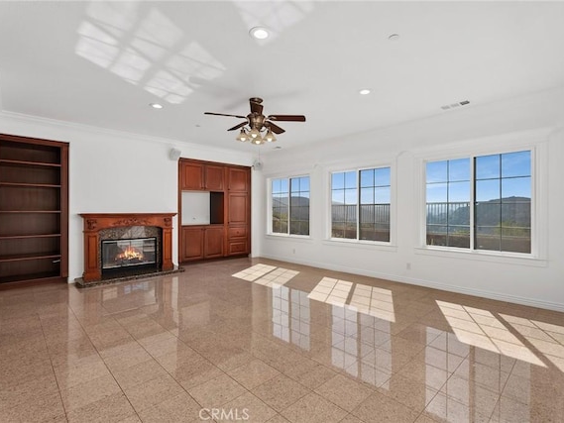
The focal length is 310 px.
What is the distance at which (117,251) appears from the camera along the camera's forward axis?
20.4ft

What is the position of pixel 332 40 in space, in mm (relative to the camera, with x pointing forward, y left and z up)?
(2804, -468, 1573)

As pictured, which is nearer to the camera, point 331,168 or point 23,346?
point 23,346

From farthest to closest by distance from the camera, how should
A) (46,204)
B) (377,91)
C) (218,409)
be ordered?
(46,204) > (377,91) > (218,409)

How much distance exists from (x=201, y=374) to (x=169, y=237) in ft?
14.9

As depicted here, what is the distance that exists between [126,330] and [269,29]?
340cm

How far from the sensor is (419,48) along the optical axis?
2.88 m

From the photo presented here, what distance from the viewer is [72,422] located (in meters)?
2.02

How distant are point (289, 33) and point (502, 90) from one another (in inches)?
118

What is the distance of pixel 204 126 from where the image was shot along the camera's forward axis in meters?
5.69

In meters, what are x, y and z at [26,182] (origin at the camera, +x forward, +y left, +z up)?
(5.67, 4.53, 0.51)

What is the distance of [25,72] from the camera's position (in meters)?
3.59

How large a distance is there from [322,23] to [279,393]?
2959 millimetres

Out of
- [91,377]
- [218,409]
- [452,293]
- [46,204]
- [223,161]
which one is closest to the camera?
[218,409]

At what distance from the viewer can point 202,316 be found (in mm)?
3882

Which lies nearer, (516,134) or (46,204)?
(516,134)

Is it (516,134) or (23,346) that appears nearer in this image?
(23,346)

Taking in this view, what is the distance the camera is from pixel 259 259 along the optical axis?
26.9 feet

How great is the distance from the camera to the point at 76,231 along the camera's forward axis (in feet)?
18.8

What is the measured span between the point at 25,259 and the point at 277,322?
14.6ft

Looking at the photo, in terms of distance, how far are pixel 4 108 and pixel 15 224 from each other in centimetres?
197

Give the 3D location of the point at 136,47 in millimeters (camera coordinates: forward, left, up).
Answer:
(3007, 1387, 1573)

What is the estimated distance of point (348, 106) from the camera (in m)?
4.55
